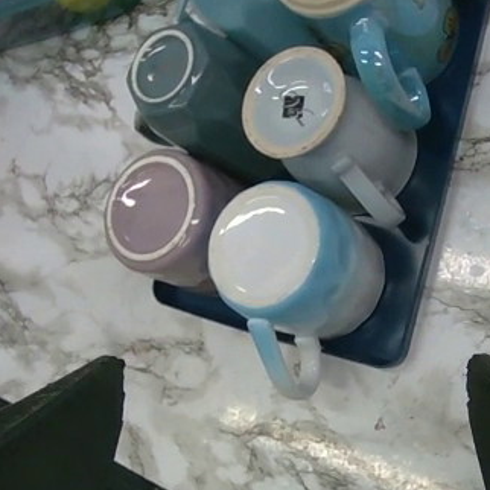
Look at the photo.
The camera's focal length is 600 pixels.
Put a dot at the midpoint of the mug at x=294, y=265 and the handle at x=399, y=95: is the mug to the dot's left or right?
(A) right
(B) left
(B)
If the handle were knocked directly away from the mug, would it slide toward the left or right edge of the picture?
(A) right
(B) left
(A)
If the blue tray at x=379, y=344 were pushed a little toward the right edge of the frame, would it get farther from the centre?
(A) yes
(B) no
(A)
